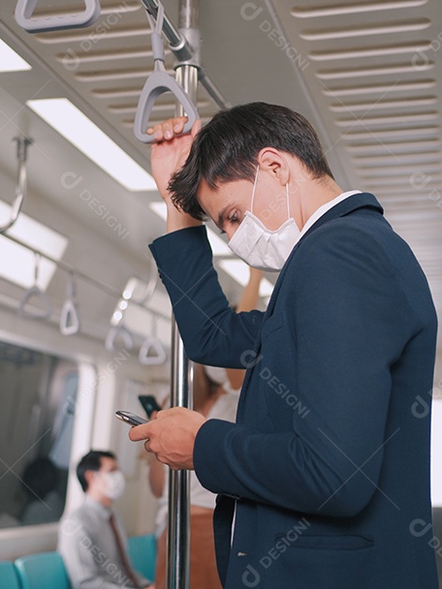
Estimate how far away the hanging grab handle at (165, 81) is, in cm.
149.2
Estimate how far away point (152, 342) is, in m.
4.320
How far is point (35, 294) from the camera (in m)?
3.631
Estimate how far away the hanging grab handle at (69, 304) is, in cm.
371.1
